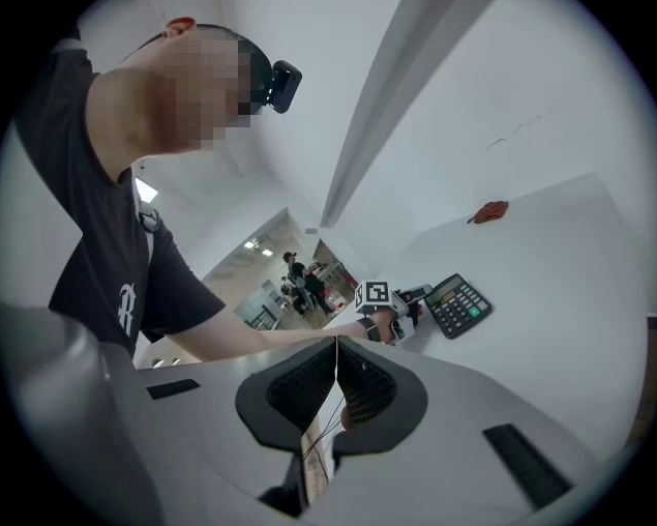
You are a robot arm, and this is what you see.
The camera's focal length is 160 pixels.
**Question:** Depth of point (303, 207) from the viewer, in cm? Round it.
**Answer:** 219 centimetres

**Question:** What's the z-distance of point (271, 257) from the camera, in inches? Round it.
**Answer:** 172 inches

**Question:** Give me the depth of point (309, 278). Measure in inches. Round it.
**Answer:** 115 inches

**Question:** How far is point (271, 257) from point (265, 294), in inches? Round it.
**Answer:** 47 inches

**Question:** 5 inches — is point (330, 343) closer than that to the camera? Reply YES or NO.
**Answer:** YES

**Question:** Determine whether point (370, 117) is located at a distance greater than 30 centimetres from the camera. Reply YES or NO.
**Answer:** YES

